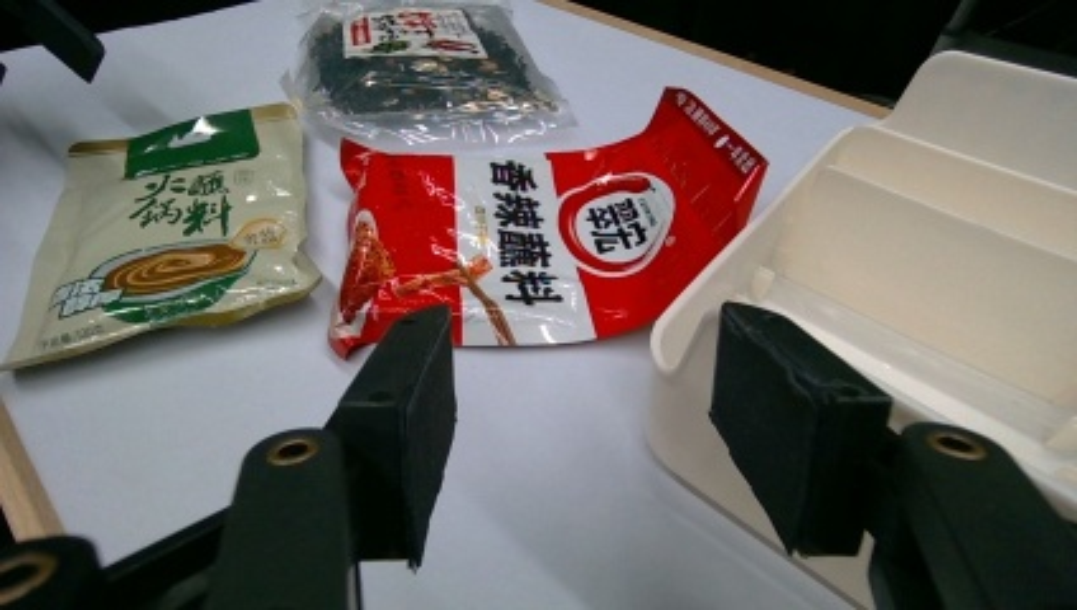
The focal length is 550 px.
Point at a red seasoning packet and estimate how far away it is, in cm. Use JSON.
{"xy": [555, 242], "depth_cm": 28.8}
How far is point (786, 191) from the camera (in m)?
0.24
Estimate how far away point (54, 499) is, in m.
0.19
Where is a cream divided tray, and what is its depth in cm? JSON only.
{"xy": [908, 252], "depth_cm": 22.7}
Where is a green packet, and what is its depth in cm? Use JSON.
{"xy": [168, 250], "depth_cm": 26.4}
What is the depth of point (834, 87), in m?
1.96
